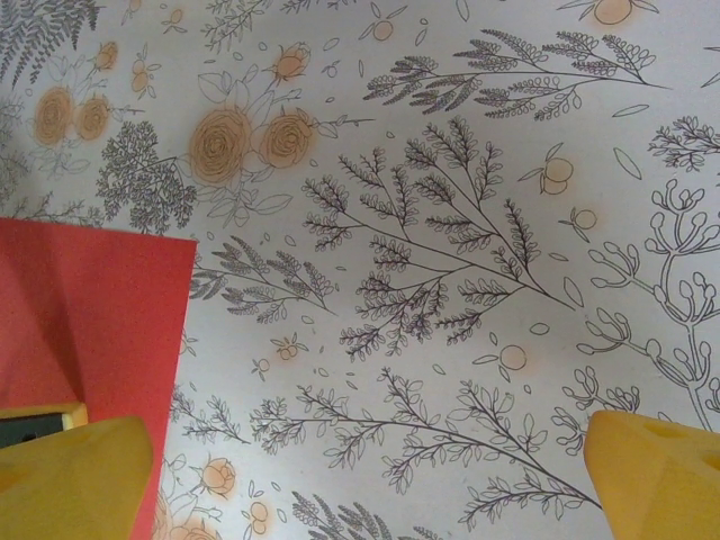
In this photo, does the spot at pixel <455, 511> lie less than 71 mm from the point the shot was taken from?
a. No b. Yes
a
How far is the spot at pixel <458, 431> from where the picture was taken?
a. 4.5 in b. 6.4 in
b
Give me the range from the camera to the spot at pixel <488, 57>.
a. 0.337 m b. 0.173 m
b
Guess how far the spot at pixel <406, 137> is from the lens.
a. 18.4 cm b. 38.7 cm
a
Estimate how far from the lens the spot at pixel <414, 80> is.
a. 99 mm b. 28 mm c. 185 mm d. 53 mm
c
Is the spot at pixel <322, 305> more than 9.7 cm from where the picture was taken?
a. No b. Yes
b
